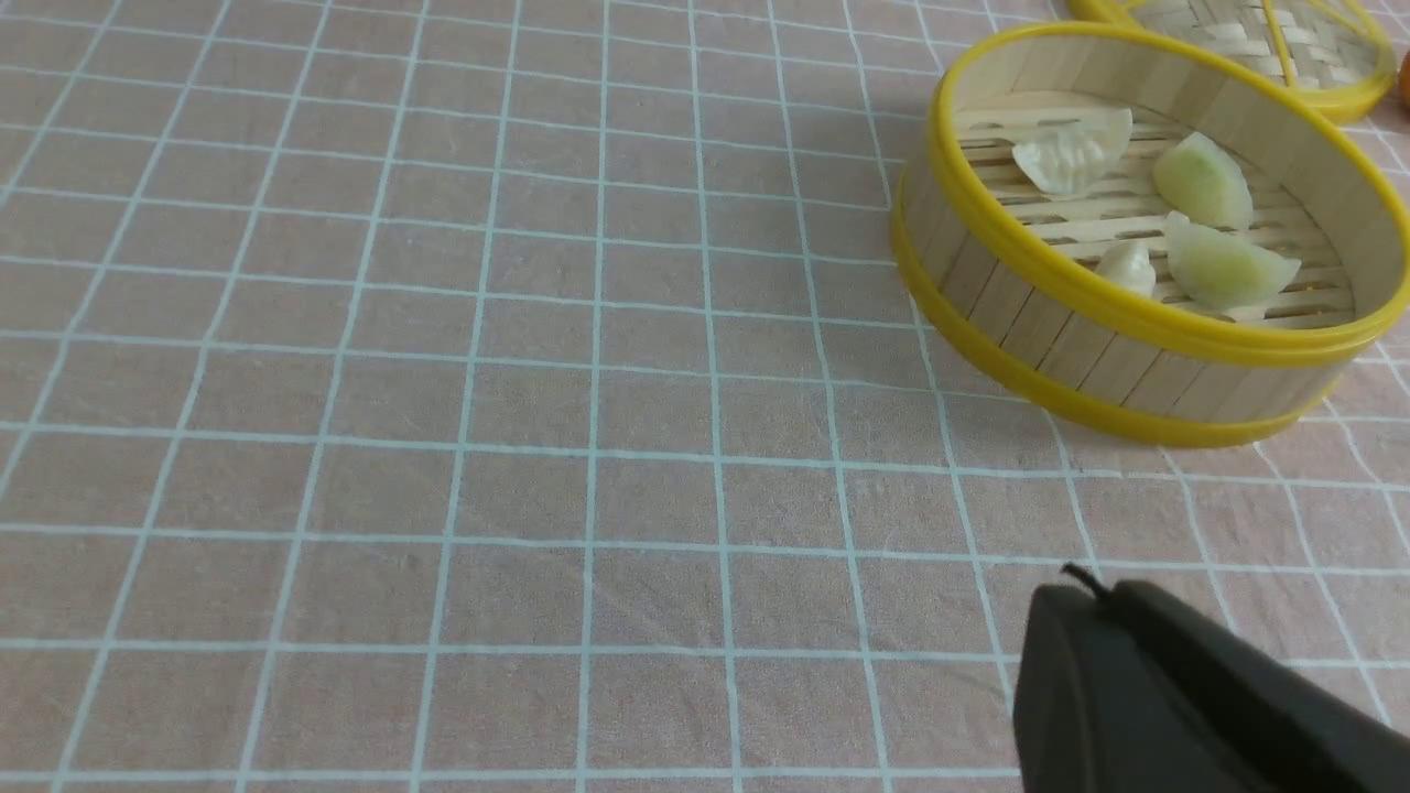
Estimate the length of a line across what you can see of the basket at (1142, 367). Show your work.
Actual span ≈ 19.0 cm
Edges: (926, 131), (1365, 346)
Apparent span = √((1365 - 926)² + (346 - 131)²) = 489 px
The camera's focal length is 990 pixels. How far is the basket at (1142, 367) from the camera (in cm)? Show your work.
Depth = focal length × actual span / apparent span = 990 × 19.0 / 489 = 38.5 cm
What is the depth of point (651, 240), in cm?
44.6
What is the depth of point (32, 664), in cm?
29.4
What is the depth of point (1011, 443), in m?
0.403
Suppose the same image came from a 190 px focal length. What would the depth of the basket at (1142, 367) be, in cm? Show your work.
Depth = focal length × actual span / apparent span = 190 × 19.0 / 489 = 7.4 cm
